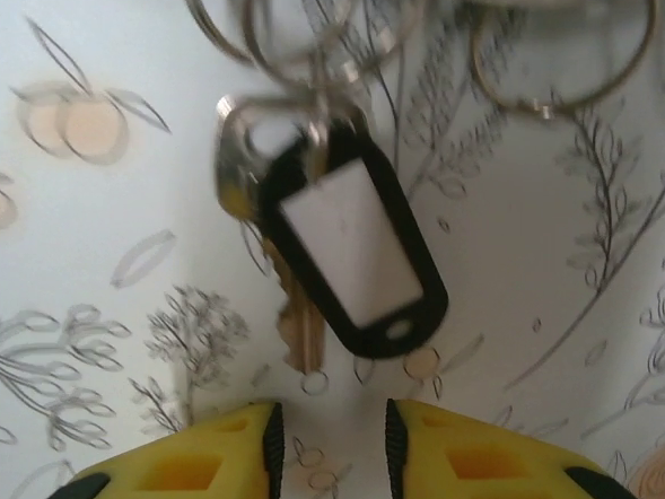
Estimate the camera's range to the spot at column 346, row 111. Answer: 6.7 cm
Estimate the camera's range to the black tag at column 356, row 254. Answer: 7.8 cm
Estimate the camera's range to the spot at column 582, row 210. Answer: 8.1 cm
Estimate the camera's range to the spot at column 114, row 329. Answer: 7.7 cm
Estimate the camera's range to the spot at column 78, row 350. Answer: 7.8 cm
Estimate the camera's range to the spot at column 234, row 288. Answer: 7.7 cm
